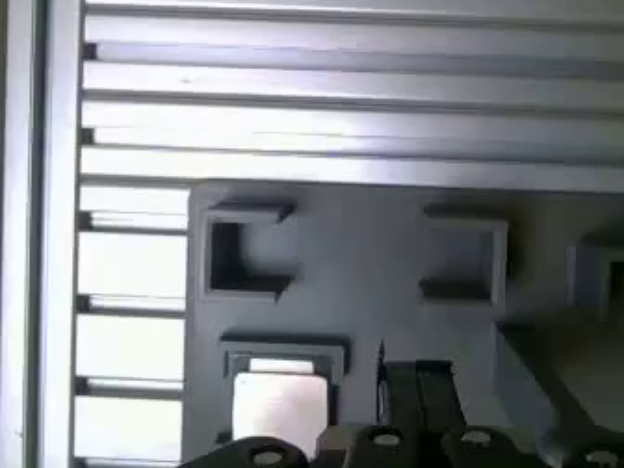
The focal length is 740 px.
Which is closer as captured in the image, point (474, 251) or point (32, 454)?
point (474, 251)

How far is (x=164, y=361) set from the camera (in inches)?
14.20

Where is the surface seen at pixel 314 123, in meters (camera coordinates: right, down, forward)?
(0.002, -0.052, 0.340)

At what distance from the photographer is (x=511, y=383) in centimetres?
30.3

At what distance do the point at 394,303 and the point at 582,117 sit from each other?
0.401ft

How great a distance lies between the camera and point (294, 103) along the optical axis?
340 mm

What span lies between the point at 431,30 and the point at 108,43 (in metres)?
0.152

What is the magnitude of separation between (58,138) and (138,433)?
146 millimetres

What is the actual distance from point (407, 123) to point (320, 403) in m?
0.133

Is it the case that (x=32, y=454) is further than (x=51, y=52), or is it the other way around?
(x=32, y=454)

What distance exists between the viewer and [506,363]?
317 millimetres

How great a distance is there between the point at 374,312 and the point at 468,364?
0.050 metres

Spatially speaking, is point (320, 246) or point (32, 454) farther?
point (32, 454)

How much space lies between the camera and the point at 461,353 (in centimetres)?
34.2

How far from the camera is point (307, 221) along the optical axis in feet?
1.116

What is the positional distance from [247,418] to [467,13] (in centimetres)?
20.8

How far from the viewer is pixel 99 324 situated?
1.184 ft

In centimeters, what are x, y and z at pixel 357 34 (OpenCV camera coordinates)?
(2.1, -9.3, 33.4)

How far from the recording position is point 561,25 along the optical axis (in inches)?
12.81

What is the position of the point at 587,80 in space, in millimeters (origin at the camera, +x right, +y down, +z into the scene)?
(128, -71, 327)

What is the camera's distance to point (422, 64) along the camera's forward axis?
1.095 ft
